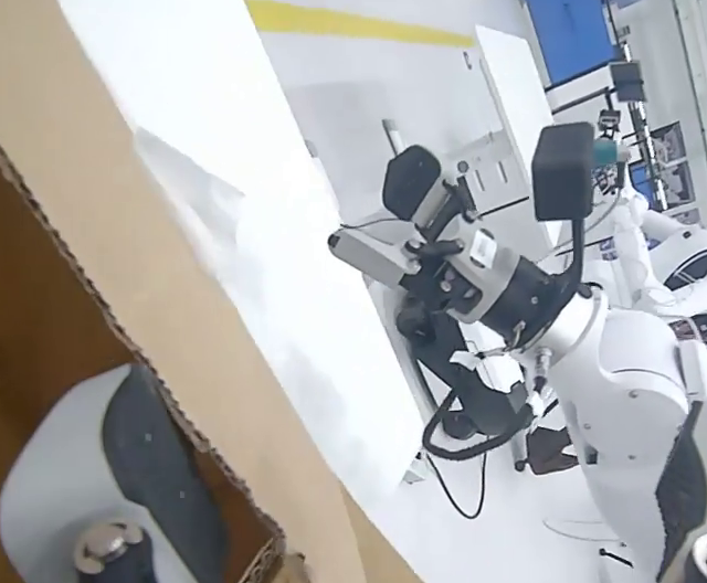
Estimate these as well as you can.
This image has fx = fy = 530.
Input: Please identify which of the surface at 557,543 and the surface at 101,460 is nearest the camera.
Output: the surface at 101,460
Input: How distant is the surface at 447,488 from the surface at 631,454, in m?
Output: 1.70 meters
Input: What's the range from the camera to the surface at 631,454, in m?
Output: 0.35 meters
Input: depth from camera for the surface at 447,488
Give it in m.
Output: 1.92 meters
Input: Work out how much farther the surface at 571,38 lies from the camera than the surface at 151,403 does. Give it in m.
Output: 5.53 meters
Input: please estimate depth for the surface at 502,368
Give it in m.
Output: 1.82 meters
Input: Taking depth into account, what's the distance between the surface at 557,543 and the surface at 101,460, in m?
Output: 3.19 meters
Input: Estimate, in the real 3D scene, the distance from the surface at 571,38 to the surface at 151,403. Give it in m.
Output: 6.55 meters
